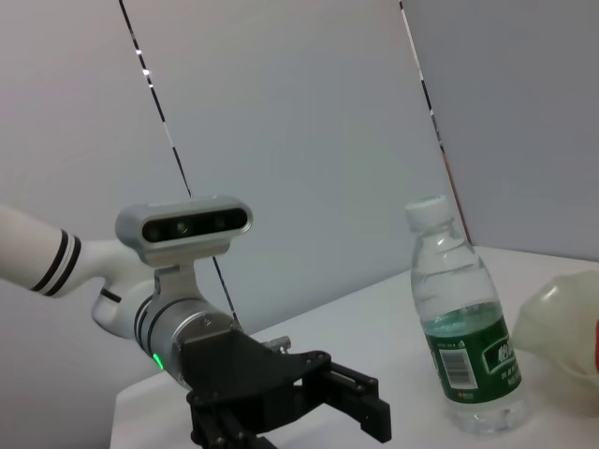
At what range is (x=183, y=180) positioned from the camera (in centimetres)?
82.7

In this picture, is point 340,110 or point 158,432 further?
point 340,110

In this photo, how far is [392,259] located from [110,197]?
439 millimetres

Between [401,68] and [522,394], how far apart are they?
0.60m

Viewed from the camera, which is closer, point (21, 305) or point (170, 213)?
point (170, 213)

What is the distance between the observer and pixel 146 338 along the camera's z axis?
40.5cm

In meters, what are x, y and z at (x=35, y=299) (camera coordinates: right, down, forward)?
(-0.366, 0.100, 0.774)

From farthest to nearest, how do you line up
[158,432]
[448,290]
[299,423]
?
[158,432]
[299,423]
[448,290]

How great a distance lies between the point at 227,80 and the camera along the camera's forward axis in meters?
0.82

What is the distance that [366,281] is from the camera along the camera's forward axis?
907 mm

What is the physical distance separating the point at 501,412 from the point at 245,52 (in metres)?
0.61

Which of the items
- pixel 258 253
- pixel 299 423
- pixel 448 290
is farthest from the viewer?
pixel 258 253

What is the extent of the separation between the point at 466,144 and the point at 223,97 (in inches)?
14.44

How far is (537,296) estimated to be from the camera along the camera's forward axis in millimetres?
502

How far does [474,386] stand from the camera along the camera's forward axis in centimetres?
40.8

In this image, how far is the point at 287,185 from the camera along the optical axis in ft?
2.83

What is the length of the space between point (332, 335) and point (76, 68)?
495 mm

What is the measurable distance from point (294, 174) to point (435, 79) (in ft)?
0.85

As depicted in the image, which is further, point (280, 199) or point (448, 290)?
point (280, 199)

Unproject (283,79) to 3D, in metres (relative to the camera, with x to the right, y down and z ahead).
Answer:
(-0.034, -0.219, 0.845)

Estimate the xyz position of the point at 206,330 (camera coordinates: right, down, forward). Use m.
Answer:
(-0.067, 0.070, 0.380)

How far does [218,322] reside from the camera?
0.39m

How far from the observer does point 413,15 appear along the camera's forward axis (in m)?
0.86
